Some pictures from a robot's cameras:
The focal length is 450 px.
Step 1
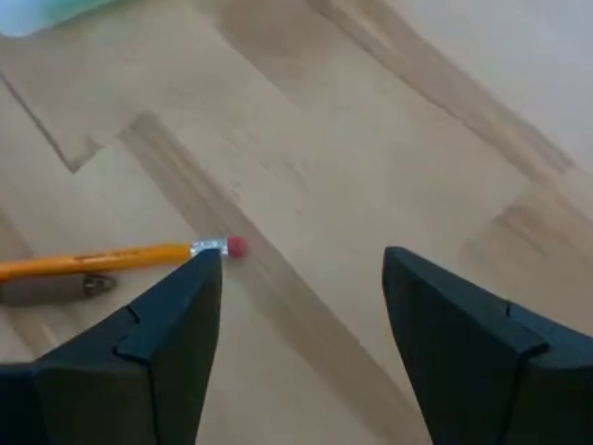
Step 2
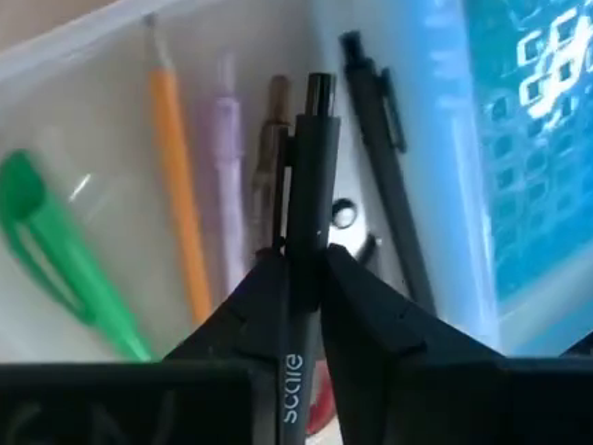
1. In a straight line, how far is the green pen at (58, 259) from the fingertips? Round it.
7cm
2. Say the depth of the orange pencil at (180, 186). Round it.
13cm
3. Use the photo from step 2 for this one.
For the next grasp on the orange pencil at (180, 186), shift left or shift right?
left
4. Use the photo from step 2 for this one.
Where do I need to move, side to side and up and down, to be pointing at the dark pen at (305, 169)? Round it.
left: 0cm / up: 3cm
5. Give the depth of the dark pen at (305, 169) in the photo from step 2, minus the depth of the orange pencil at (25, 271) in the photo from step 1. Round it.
-8cm
